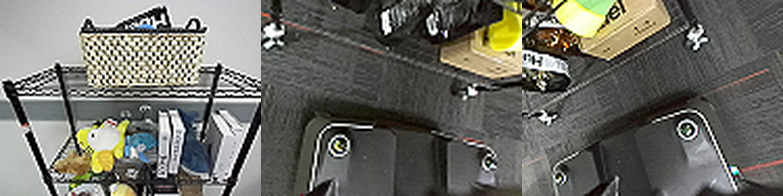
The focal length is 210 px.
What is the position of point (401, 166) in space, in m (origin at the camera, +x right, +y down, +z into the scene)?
(0.030, 0.210, 0.647)

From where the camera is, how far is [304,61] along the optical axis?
0.754 m

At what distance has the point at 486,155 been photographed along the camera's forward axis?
769mm

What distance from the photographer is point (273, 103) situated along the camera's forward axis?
0.689 m

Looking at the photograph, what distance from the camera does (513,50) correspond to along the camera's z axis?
682mm

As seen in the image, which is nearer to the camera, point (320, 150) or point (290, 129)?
point (320, 150)

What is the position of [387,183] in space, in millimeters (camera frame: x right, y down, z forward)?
(-11, 234, 576)

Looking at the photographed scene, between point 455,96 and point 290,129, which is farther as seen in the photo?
point 455,96

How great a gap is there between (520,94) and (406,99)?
0.806 metres

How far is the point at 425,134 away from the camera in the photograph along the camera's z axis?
73.1 centimetres

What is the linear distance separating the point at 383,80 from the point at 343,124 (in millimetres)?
409

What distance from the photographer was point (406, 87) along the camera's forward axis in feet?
3.195

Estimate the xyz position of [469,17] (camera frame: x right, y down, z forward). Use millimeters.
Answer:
(201, -210, 576)

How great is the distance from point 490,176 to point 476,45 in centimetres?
44.8

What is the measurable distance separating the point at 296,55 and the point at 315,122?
31.5cm

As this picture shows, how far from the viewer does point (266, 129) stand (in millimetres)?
671

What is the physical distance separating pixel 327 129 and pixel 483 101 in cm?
95.1

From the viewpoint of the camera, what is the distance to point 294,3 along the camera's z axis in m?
0.756

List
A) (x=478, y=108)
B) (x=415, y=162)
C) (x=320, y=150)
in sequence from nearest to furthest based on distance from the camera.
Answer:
(x=320, y=150) < (x=415, y=162) < (x=478, y=108)

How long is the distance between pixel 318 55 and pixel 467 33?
1.712 ft

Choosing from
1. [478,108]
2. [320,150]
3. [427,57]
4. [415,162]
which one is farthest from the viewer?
[478,108]

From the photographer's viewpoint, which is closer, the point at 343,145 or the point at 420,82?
the point at 343,145

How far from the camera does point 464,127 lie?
1.125 m
